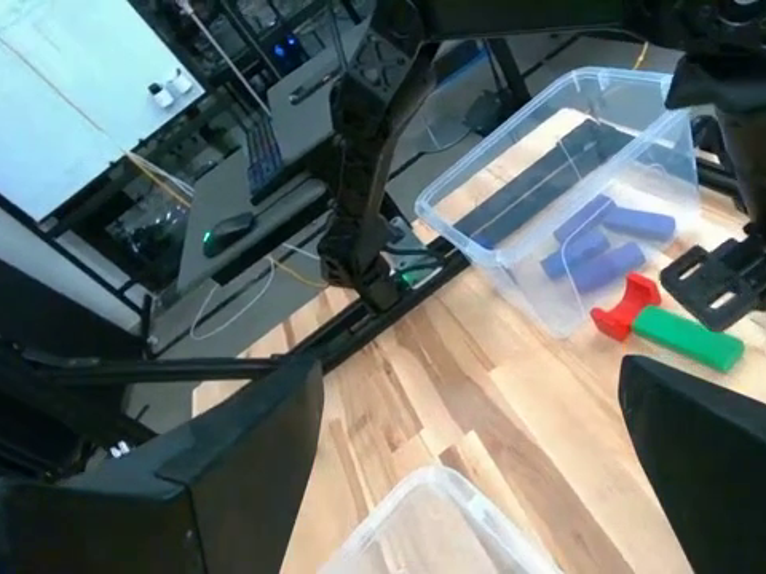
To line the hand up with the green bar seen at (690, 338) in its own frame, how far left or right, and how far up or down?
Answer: 21.5 cm right; 14.2 cm down
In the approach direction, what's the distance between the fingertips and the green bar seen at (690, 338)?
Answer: 30.7 cm
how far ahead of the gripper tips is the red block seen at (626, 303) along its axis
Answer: 37.6 cm
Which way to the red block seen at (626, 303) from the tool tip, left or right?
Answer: Right
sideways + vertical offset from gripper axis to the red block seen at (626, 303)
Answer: 18.3 cm right; 13.8 cm down
